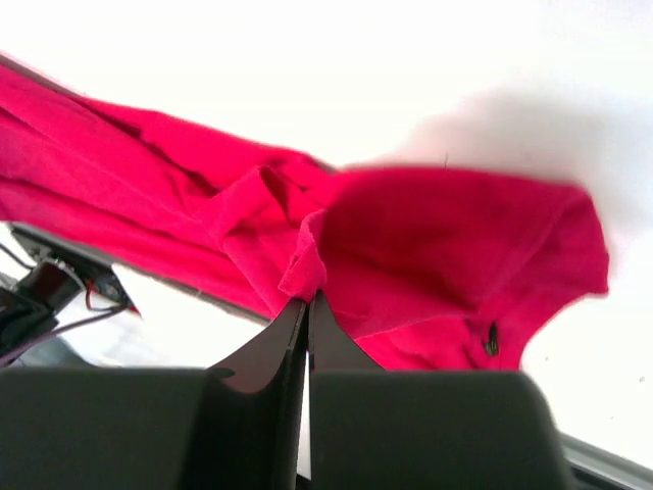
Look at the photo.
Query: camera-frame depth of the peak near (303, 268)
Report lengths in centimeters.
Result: ~14.0 cm
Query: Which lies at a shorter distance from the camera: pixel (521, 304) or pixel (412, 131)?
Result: pixel (412, 131)
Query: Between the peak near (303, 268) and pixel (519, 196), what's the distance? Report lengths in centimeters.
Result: ~11.9 cm
